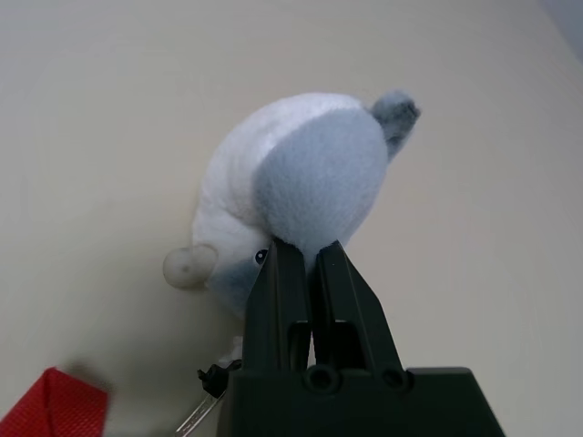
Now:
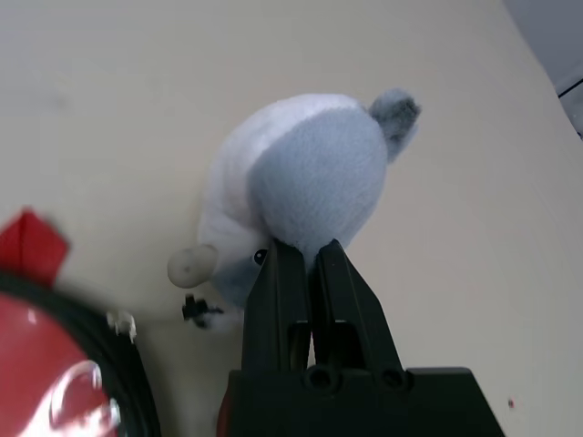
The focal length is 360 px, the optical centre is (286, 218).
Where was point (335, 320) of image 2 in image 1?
on the gripper
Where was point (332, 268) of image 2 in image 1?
on the gripper
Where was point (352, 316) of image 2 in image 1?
on the gripper
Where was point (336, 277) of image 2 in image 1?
on the gripper
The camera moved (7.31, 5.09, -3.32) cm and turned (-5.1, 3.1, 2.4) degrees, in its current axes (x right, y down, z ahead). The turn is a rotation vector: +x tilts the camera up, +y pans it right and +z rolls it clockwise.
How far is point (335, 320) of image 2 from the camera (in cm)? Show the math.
Same point in image 1: it moves with the camera, so can't triangulate
Depth ≈ 8.7 cm
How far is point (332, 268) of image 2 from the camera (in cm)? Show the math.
Same point in image 1: it moves with the camera, so can't triangulate
Depth ≈ 10.6 cm
